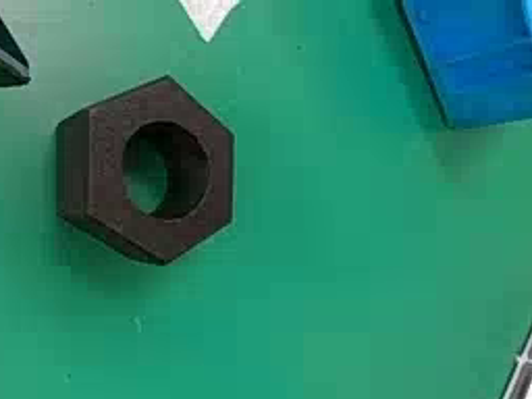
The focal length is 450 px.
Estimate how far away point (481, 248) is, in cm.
54.1
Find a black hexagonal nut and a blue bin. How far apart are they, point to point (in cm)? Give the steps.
Black hexagonal nut: pixel (154, 113), depth ≈ 22.6 cm
Blue bin: pixel (506, 48), depth ≈ 38.0 cm
Gap across the image ≈ 28.8 cm
Depth gap = 38.0 − 22.6 = 15.4 cm
Distance = √(gap across the image² + depth gap²) = √(28.8² + 15.4²) = 32.7 cm
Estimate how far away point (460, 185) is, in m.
0.503
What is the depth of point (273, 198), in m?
0.342
